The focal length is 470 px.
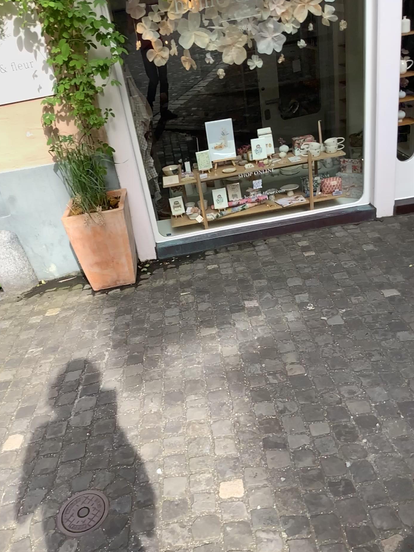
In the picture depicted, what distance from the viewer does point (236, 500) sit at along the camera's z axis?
67.0 inches

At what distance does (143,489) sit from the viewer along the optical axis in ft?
5.89

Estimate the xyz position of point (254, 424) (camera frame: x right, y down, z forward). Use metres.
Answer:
(0.20, 0.64, 2.04)

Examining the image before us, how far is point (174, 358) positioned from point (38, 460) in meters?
0.84

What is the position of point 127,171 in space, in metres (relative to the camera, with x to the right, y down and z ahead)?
(-0.70, -0.92, 4.14)

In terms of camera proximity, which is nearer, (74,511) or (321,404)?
(74,511)

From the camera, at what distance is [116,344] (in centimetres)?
279

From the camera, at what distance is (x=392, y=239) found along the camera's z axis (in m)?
3.51

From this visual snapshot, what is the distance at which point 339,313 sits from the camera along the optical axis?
9.09 ft

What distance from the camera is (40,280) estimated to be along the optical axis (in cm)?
378

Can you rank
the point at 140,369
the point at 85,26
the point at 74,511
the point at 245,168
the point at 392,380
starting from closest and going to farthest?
the point at 74,511, the point at 392,380, the point at 140,369, the point at 85,26, the point at 245,168

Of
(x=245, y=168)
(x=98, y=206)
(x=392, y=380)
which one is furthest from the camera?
(x=245, y=168)

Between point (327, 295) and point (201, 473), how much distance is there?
152cm

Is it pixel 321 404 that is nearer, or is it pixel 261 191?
pixel 321 404

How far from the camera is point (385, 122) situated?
3466mm

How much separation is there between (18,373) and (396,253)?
259cm

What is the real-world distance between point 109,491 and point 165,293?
1.65 metres

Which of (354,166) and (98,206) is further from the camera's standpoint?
(354,166)

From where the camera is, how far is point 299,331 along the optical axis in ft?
8.73

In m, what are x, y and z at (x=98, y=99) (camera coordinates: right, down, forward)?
(-0.75, -1.21, 3.25)

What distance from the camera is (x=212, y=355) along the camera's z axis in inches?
100.0

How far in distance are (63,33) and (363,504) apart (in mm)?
2899

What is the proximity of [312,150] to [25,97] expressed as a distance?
7.33 feet
